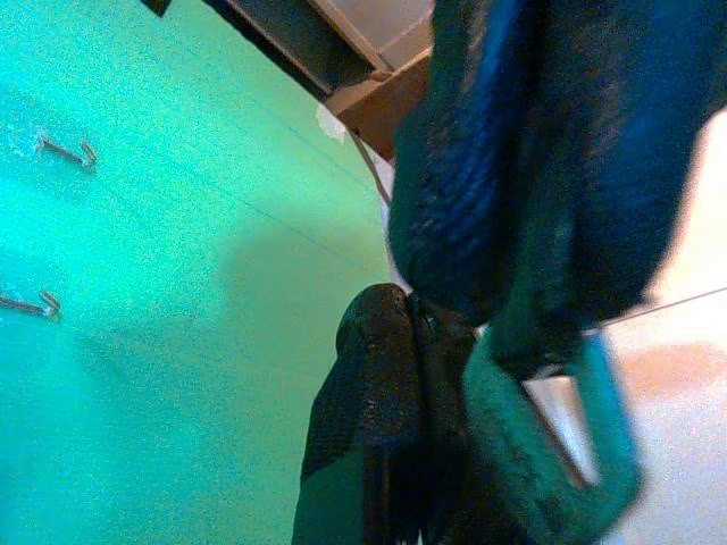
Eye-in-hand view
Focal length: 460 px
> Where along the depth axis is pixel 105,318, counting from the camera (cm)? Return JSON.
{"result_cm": 22.2}
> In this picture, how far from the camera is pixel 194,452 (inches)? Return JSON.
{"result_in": 9.1}
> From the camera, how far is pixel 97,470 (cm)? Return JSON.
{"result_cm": 19.3}
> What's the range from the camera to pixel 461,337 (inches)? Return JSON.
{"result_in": 2.8}
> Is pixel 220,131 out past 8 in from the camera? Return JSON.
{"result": true}
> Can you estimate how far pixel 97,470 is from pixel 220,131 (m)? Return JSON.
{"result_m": 0.253}
